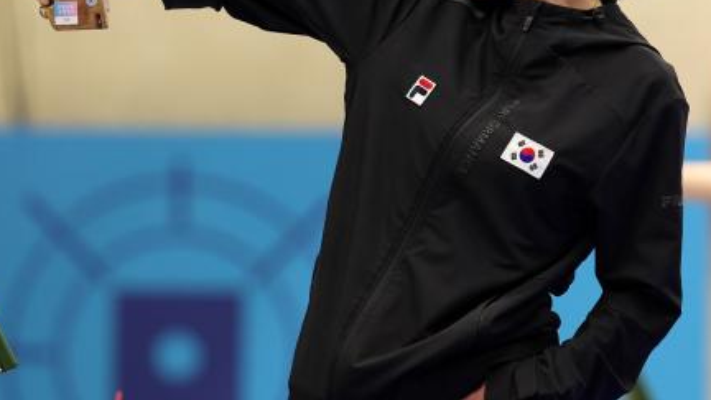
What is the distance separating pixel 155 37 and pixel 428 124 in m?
9.49

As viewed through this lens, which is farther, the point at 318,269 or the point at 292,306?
the point at 292,306

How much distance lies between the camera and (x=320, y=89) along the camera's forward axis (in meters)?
14.8

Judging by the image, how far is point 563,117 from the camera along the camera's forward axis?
17.6ft

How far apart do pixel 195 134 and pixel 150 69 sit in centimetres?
94

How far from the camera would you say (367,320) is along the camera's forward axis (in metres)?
5.18

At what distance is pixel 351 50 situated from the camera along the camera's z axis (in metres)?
5.62

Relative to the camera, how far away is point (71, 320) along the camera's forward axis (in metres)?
13.5

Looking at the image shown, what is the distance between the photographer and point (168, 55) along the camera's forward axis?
14.8m

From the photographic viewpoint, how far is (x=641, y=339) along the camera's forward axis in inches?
212

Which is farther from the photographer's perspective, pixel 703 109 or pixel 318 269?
pixel 703 109

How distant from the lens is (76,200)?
13.6 metres

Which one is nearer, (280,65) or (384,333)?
(384,333)

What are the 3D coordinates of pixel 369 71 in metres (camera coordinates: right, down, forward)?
(0.02, -0.19, 5.52)

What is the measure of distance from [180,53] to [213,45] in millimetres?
144

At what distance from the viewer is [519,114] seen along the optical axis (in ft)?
17.6

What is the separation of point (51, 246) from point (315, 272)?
318 inches

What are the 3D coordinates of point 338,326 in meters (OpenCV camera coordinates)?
(-0.02, 0.17, 5.23)

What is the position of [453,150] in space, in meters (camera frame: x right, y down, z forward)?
(0.14, -0.07, 5.30)

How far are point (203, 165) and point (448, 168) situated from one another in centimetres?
865

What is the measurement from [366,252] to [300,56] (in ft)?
31.5
